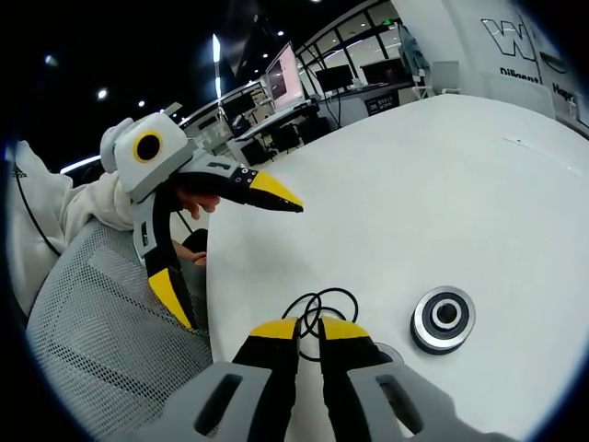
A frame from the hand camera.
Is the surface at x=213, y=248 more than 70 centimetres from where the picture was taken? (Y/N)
N.
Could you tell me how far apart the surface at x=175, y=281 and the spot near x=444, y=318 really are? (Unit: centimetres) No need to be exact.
The actual distance between the surface at x=175, y=281 and the spot near x=444, y=318 is close to 18 centimetres.
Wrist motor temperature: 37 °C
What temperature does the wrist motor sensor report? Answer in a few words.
37 °C
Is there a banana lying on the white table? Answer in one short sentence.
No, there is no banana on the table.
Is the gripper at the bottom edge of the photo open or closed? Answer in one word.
Closed
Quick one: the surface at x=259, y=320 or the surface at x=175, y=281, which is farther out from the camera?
Ranking the surface at x=175, y=281 and the surface at x=259, y=320 by depth, the farther comes out as the surface at x=259, y=320.
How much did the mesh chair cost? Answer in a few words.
Can't tell from the photo.
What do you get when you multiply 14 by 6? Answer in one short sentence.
Multiplying 14 by 6 gives 84.
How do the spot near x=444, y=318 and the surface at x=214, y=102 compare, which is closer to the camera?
In the comparison between the spot near x=444, y=318 and the surface at x=214, y=102, the closer to the camera is the spot near x=444, y=318.
